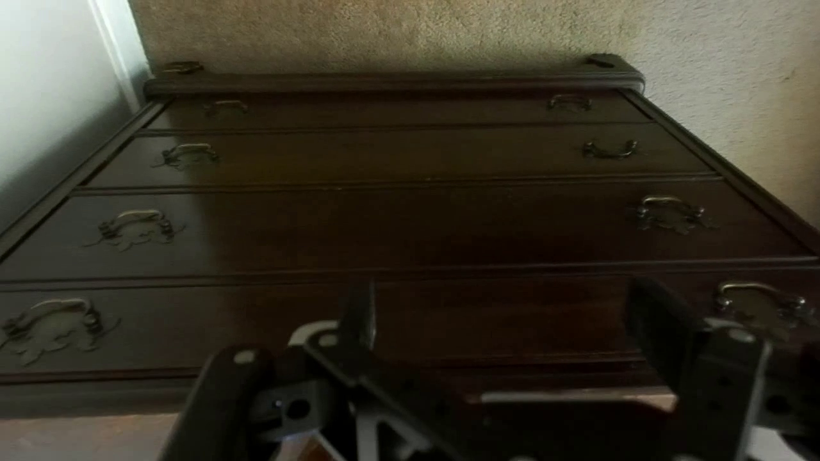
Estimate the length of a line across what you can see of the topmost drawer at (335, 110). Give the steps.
Physical size ~ 77.6 cm
Endpoints: (160, 113), (633, 106)
Size in the image = sqrt((633 - 160)**2 + (113 - 106)**2) = 473 px
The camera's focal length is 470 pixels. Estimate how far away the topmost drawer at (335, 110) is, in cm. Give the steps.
Depth = focal length * physical size / size in the image = 470 * 77.6 / 473 = 77.1 cm
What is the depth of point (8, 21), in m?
0.607
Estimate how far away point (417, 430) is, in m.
0.081
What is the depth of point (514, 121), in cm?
72.6
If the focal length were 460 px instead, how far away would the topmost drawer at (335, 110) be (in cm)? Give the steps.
Depth = focal length * physical size / size in the image = 460 * 77.6 / 473 = 75.5 cm
